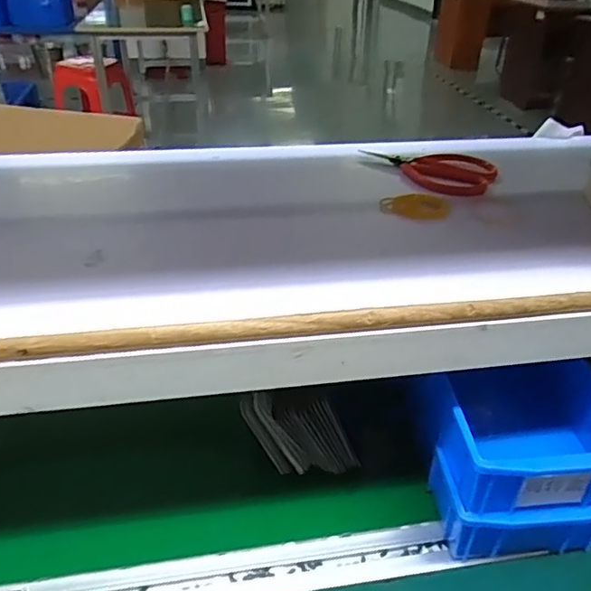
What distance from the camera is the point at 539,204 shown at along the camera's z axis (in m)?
0.48

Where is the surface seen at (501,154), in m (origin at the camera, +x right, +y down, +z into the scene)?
(0.258, -0.176, 0.704)

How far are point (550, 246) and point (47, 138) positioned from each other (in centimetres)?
164.1

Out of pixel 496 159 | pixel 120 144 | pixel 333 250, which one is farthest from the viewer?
pixel 120 144

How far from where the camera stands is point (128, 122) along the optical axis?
1624mm

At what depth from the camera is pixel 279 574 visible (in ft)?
1.51

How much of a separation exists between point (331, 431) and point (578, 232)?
266mm

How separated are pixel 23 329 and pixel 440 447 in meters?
0.34

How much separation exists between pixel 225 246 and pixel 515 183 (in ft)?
1.19

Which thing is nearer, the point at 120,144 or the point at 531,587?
the point at 531,587

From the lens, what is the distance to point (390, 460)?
56.5cm

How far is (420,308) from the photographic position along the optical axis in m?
0.36

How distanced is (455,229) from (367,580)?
29.1cm

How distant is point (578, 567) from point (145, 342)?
39.2cm

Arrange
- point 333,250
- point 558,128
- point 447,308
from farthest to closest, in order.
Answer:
point 558,128 → point 333,250 → point 447,308

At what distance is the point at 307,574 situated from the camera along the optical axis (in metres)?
0.46

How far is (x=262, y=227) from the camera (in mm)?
604

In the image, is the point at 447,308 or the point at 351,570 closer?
the point at 447,308

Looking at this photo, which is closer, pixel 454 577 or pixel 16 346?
pixel 16 346

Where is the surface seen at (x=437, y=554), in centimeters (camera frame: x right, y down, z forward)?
(11.8, 21.5, 47.1)

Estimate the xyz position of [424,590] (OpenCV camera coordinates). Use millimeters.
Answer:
(100, 228, 439)

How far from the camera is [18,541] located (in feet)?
1.77

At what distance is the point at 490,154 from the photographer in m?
0.72
